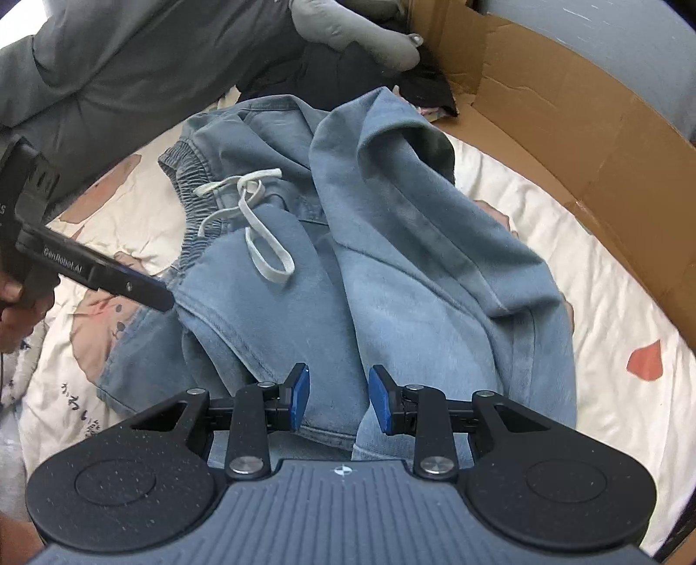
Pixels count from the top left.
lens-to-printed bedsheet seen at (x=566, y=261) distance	348mm.
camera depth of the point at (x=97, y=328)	323mm.
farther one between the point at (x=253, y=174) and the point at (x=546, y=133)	The point at (x=546, y=133).
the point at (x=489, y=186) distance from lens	405mm.
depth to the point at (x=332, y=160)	323mm.
